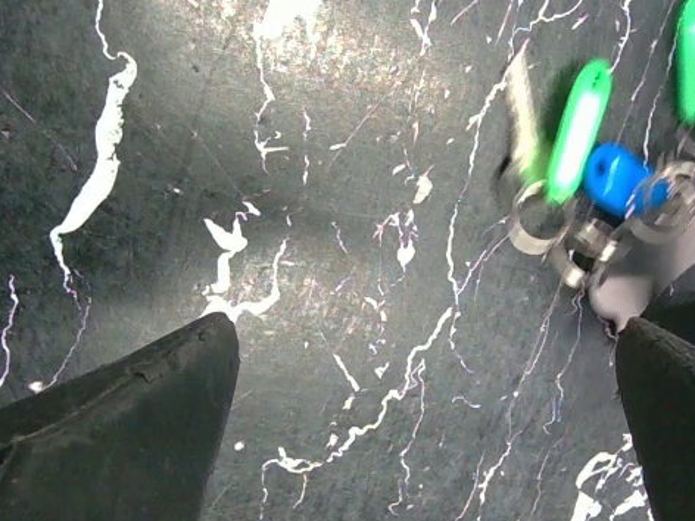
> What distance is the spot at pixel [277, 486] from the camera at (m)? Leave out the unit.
0.221
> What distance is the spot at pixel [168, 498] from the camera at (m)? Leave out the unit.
0.118
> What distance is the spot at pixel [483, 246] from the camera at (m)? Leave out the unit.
0.219
